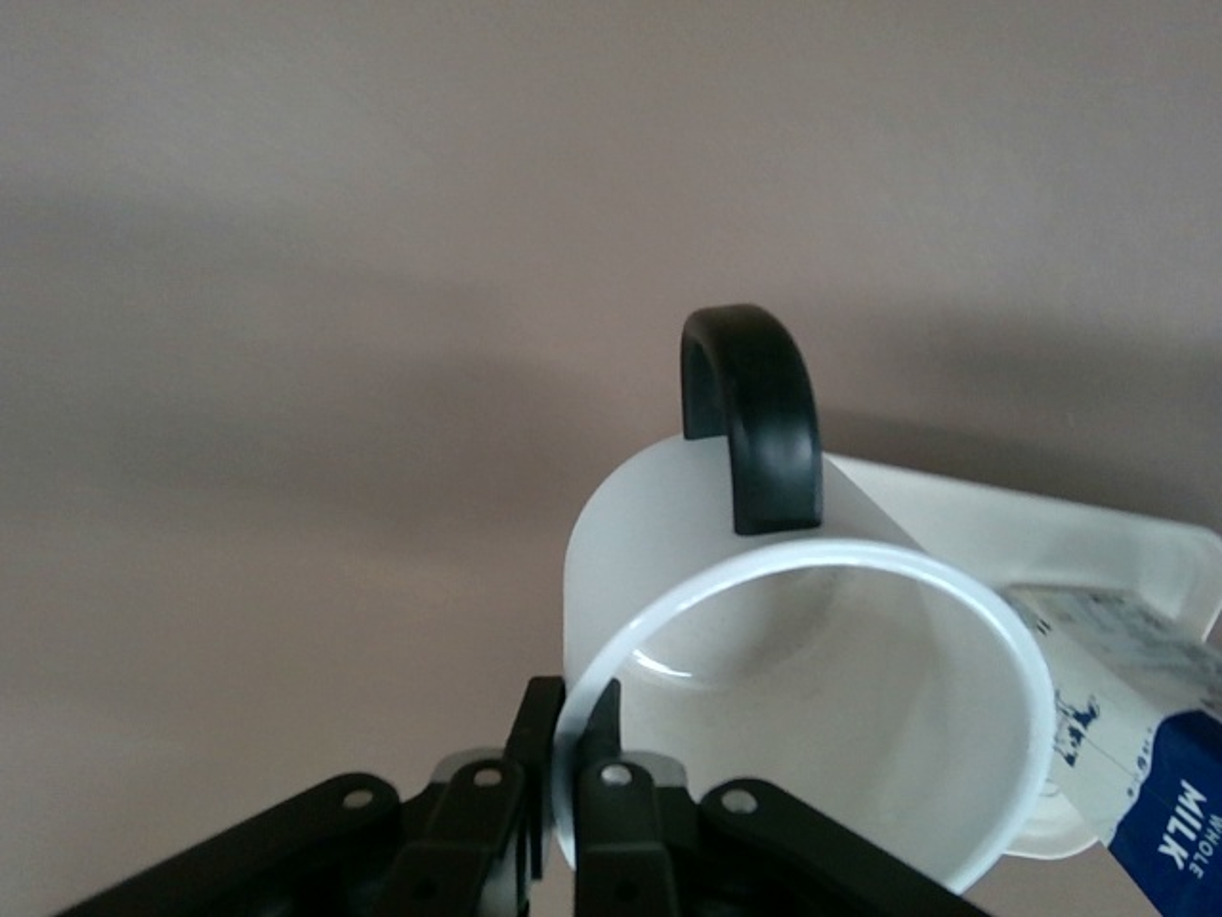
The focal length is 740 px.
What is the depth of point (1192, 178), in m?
0.342
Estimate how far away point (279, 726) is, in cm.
41.6
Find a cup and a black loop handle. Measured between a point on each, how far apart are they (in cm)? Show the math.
Cup: at (783, 640), depth ≈ 21.5 cm
Black loop handle: at (749, 396), depth ≈ 12.7 cm
Offset in the image plane ≈ 6.8 cm
Depth offset = 21.5 - 12.7 = 8.8 cm
Total distance = √(offset in the image plane² + depth offset²) = √(6.8² + 8.8²) = 11.1 cm
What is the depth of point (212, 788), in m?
0.427
